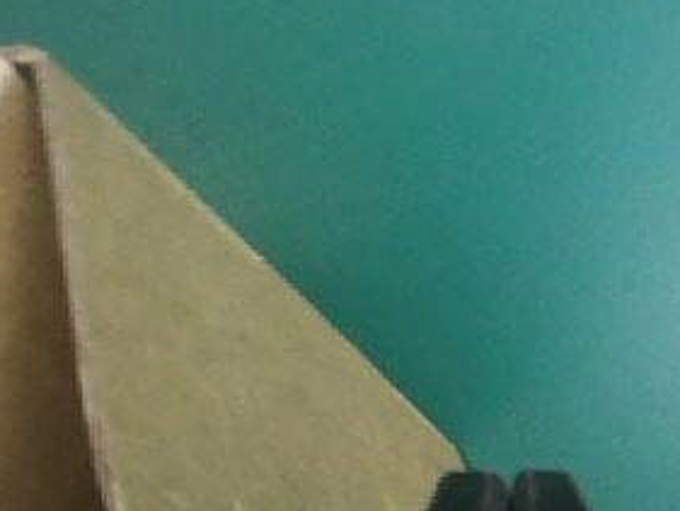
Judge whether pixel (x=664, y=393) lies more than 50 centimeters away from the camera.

no

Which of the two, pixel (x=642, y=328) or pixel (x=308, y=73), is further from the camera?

pixel (x=308, y=73)

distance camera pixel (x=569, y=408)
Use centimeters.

28.1

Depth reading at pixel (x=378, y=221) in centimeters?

30.6

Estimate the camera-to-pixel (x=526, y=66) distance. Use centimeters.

29.8

